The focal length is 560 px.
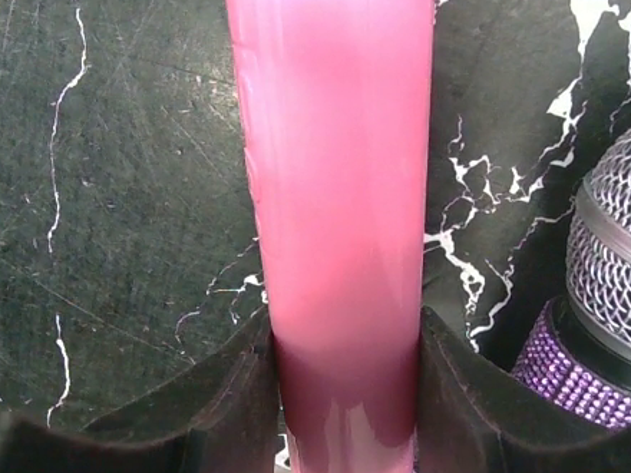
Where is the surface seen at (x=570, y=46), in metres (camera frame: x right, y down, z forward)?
(0.057, -0.042, 0.122)

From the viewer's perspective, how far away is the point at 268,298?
11.8 cm

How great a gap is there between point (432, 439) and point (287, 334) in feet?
0.12

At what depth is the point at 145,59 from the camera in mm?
134

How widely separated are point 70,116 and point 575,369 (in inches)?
5.26

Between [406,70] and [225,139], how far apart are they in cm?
6.6

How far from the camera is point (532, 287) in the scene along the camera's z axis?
0.15 metres

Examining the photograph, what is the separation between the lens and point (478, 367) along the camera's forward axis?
98 millimetres

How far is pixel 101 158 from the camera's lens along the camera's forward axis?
148 millimetres

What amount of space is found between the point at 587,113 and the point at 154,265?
12.1 centimetres

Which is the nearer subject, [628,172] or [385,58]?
[385,58]

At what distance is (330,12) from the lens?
0.08 m

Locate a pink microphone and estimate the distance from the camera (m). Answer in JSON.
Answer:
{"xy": [333, 182], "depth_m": 0.092}

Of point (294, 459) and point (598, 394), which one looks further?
point (294, 459)

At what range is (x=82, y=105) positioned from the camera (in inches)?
5.55

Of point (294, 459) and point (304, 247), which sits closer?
point (304, 247)

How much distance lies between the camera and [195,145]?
143 mm

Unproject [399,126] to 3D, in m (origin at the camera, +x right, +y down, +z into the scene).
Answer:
(0.013, -0.017, 0.089)
